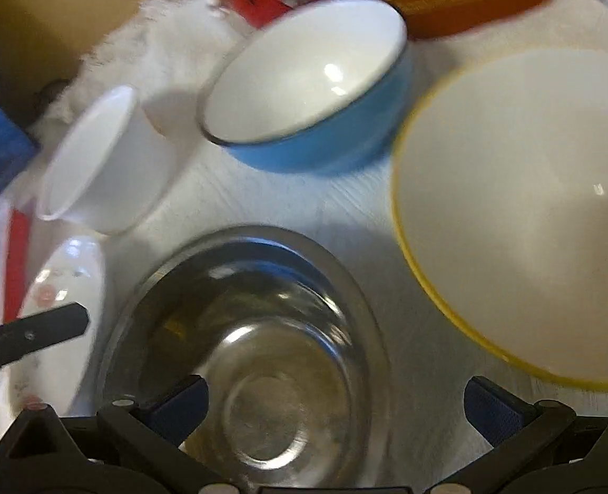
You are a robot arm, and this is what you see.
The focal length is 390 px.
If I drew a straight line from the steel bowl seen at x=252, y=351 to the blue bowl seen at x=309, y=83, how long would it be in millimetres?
~195 millimetres.
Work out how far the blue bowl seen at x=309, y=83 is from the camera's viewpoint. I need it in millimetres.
~276 millimetres.
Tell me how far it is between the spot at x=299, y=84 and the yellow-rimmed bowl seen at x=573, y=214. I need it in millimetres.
~208 millimetres.
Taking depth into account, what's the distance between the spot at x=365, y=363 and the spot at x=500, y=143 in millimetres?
~116 millimetres.
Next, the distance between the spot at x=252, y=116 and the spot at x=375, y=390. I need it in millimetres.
~206 millimetres.
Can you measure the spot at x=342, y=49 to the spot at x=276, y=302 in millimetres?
~182 millimetres.
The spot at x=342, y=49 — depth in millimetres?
~251 millimetres.
